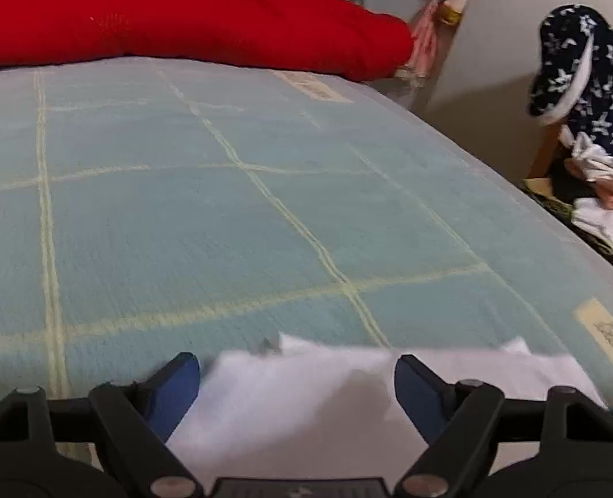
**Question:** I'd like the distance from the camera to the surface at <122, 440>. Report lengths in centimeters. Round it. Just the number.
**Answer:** 7

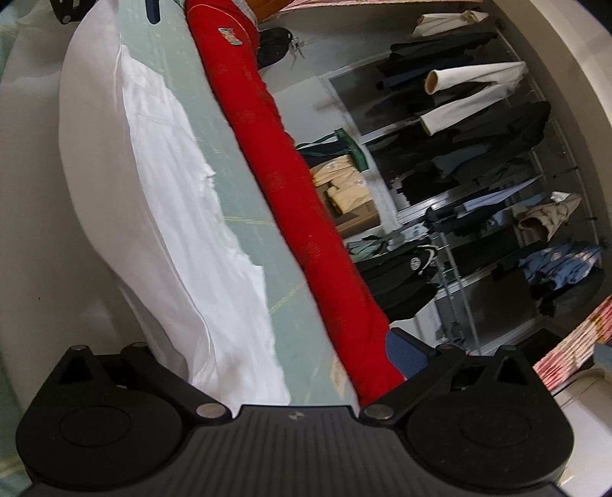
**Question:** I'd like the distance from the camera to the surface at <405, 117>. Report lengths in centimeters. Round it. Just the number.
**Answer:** 215

